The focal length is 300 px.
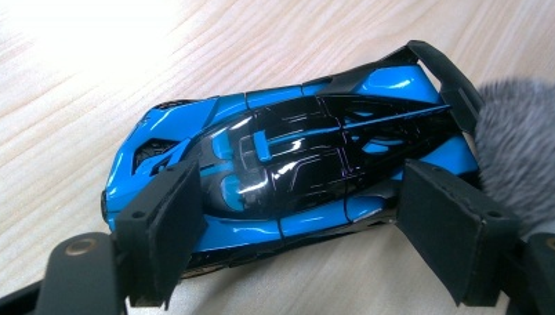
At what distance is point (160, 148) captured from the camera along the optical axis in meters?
0.116

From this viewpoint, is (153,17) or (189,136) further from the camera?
(153,17)

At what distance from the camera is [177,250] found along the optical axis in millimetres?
72

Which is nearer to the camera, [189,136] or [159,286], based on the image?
[159,286]

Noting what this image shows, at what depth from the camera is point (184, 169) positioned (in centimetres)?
8.2

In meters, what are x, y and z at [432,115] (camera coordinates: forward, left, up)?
(0.119, -0.061, 0.017)

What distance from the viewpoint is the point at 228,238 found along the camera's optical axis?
9.5cm

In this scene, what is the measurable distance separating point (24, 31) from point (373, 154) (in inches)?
7.92

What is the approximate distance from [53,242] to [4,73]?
10.0cm

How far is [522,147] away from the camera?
106mm

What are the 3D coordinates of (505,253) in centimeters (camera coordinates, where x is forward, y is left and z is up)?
(6.5, -5.0, -2.1)

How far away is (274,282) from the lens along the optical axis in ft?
0.386

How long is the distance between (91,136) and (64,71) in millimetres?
46

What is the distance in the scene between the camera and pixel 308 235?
106 mm

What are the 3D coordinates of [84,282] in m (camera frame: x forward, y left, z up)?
(0.052, 0.034, -0.022)

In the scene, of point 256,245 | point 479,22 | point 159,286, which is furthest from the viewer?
point 479,22

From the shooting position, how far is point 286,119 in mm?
115

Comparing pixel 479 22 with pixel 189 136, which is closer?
pixel 189 136

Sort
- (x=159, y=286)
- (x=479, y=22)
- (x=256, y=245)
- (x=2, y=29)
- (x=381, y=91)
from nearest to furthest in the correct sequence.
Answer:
(x=159, y=286), (x=256, y=245), (x=381, y=91), (x=2, y=29), (x=479, y=22)

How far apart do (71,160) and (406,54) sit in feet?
0.519

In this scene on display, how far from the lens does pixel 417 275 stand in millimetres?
122

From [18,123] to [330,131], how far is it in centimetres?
14.8

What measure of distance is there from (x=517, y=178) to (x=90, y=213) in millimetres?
157
